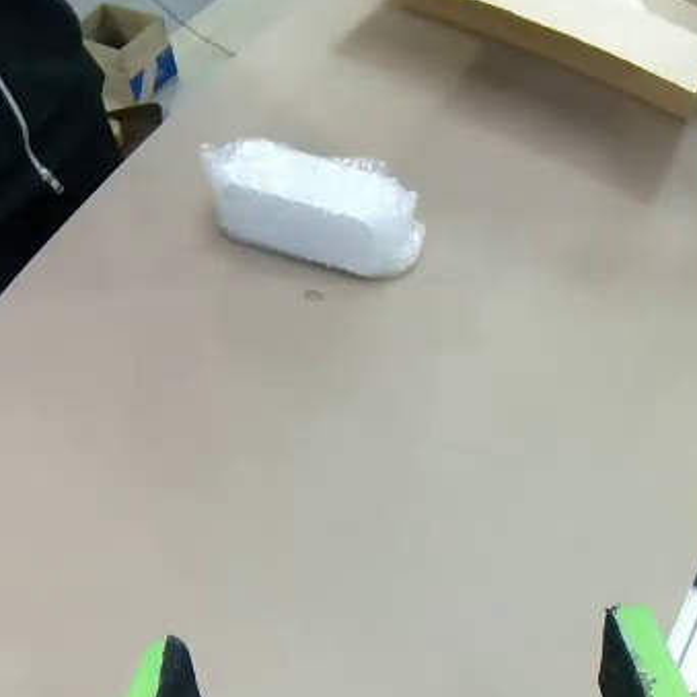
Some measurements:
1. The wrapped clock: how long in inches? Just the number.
6.8
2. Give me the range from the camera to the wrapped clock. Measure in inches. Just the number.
20.8
